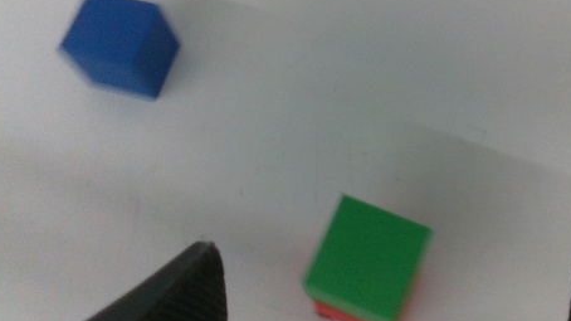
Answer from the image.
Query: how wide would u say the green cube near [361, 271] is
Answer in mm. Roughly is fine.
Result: 47
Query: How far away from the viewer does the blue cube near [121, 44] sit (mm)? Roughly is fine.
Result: 380
